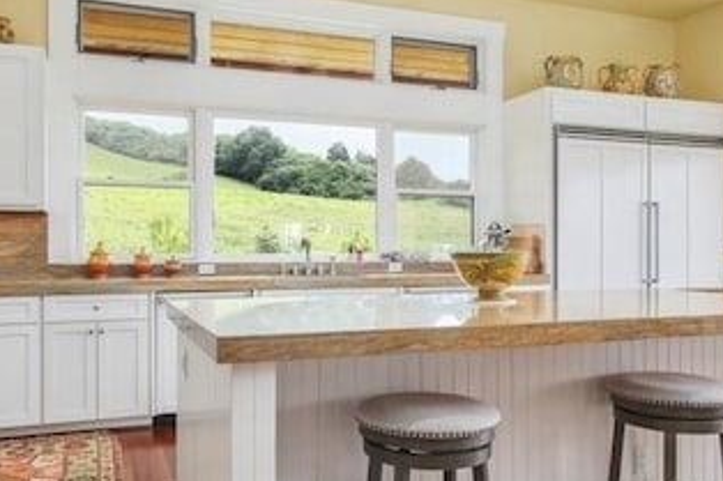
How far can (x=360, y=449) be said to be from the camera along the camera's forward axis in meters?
2.36

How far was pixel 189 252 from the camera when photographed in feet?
16.4

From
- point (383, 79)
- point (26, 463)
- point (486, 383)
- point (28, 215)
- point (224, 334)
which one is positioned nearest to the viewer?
point (224, 334)

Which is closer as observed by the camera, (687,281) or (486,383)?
(486,383)

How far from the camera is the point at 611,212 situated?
5567 mm

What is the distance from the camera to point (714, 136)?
233 inches

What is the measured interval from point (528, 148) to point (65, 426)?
12.8ft

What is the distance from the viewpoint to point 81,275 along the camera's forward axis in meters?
4.65

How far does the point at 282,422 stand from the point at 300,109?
11.2ft

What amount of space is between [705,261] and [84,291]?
483 cm

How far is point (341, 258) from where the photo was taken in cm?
538

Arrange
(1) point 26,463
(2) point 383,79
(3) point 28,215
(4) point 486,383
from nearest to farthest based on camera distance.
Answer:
1. (4) point 486,383
2. (1) point 26,463
3. (3) point 28,215
4. (2) point 383,79

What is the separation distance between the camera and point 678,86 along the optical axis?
6.37 metres

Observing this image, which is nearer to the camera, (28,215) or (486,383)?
(486,383)

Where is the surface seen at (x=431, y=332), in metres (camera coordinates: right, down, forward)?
(0.19, 0.25, 1.89)

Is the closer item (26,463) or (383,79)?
(26,463)

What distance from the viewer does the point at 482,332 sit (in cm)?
195

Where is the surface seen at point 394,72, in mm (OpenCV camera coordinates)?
(262, -1336, 5607)

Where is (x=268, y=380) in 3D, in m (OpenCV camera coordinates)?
(-0.24, 0.37, 1.81)

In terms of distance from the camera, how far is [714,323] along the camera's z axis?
2249 millimetres

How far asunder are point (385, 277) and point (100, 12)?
105 inches

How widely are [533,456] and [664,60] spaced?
5104mm

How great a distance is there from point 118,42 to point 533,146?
3186 mm
